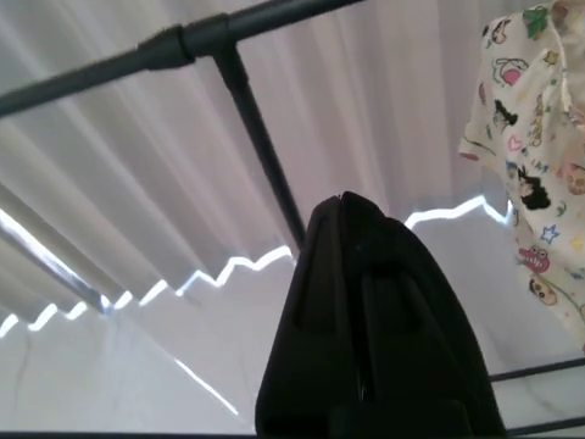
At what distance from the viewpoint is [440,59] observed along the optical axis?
1.138 metres

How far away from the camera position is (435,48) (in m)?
1.111

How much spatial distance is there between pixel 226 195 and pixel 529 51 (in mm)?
1134

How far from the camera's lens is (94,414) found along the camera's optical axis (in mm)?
1470

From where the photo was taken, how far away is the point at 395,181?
58.21 inches

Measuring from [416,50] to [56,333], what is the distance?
1818 millimetres

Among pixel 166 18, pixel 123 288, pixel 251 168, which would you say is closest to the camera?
pixel 166 18

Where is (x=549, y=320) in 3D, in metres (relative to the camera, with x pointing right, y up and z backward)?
(0.795, -0.312, -1.190)

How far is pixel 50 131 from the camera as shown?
3.925 ft

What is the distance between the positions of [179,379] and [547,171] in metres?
1.370

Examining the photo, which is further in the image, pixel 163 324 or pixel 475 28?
pixel 163 324

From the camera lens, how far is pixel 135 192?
1399 millimetres

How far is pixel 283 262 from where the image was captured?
5.411ft

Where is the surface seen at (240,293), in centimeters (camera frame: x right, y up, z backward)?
(-20.7, -30.0, -162.2)

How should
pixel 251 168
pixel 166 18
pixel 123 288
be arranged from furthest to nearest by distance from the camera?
pixel 123 288
pixel 251 168
pixel 166 18

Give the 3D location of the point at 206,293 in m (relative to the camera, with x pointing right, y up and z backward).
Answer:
(-0.356, -0.308, -1.674)

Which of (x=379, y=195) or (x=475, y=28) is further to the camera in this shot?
(x=379, y=195)

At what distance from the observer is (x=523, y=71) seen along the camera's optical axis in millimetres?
475

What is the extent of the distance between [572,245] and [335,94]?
0.834 meters

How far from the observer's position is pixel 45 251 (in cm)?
154.0

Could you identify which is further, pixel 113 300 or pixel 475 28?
pixel 113 300

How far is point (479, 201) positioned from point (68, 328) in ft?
5.947

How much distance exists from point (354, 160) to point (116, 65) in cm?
108.6
